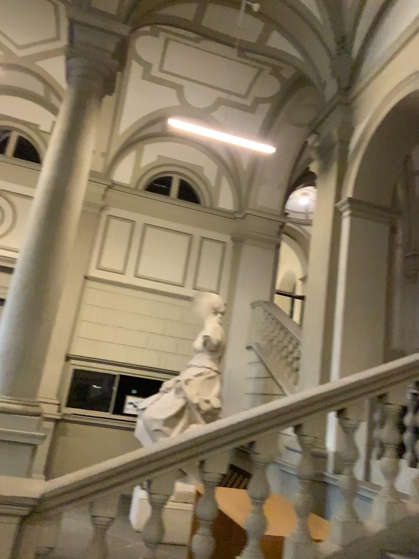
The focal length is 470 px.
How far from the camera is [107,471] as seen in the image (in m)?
2.31

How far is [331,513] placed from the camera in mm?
2691

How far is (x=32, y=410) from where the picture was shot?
14.7 ft

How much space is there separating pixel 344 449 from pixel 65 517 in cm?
158

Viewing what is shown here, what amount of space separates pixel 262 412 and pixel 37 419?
2.78 meters

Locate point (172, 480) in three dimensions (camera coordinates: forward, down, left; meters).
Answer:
(2.44, 1.06, 0.20)

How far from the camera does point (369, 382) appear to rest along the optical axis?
9.18 feet

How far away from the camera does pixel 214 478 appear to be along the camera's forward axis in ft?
8.30

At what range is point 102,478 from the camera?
7.56ft

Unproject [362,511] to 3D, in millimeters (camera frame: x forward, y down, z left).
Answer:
(2676, 1336, -871)

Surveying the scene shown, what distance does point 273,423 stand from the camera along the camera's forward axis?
2.68 m

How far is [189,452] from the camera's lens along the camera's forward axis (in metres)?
2.45

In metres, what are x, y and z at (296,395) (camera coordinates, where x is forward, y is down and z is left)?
(2.69, 0.67, -0.50)

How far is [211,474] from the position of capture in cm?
251
